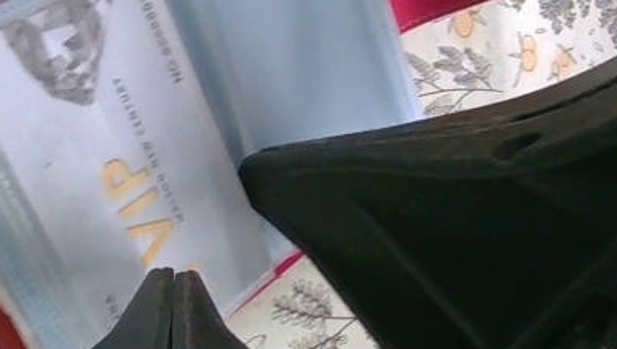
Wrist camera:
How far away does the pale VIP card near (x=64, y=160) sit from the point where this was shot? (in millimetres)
approximately 144 mm
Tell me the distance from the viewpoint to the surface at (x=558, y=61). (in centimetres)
approximately 32.4 cm
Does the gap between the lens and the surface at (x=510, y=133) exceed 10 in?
no
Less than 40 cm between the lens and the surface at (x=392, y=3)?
yes
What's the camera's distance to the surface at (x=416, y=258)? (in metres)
approximately 0.158 m
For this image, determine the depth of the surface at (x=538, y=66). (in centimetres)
approximately 31.1 cm
